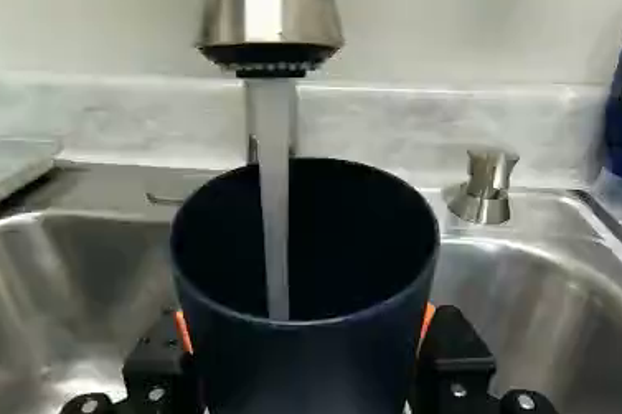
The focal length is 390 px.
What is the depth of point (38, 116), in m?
0.468
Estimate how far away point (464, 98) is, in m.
0.398
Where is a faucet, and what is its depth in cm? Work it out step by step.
Location: (480, 198)
Opposite edges: (477, 223), (486, 149)
Size in the image = √((486 − 477)² + (223 − 149)²) = 75 px
Real size ≈ 6.5 cm
Depth = focal length × real size ÷ size in the image = 390 × 6.5 ÷ 75 = 33.8 cm
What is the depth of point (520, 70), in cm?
40.0
